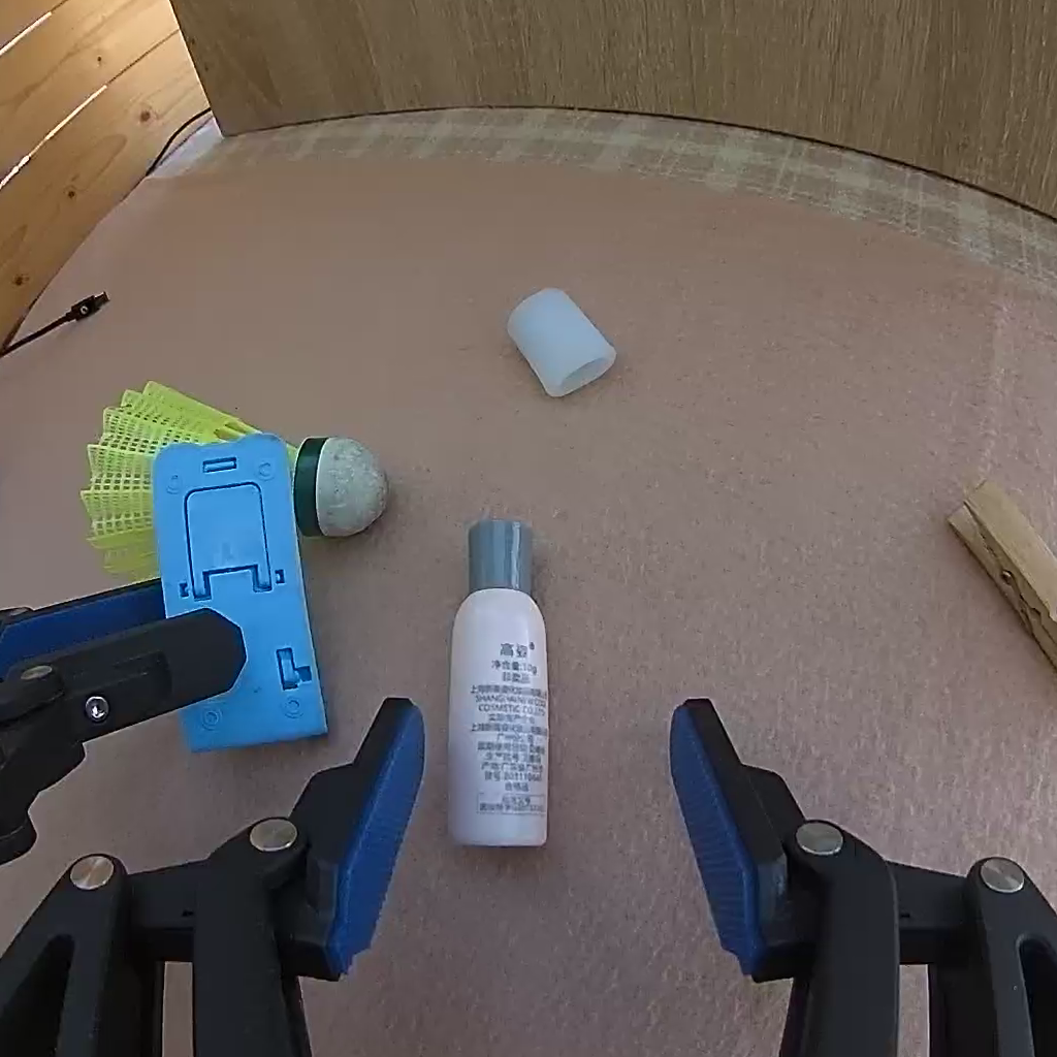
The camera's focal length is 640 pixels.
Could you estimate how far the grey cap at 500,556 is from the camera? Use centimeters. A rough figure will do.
Estimated at 14 cm.
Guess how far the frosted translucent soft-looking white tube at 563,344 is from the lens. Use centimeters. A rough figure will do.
Roughly 17 cm.
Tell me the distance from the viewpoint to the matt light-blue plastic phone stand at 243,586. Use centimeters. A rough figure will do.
Depth: 14 cm.
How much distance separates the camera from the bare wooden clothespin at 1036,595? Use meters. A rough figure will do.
It's about 0.11 m away.
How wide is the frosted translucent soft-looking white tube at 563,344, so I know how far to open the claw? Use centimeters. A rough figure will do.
I'd put it at 2 cm.
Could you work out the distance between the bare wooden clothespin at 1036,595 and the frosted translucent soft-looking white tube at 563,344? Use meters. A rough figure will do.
I'd say 0.14 m.
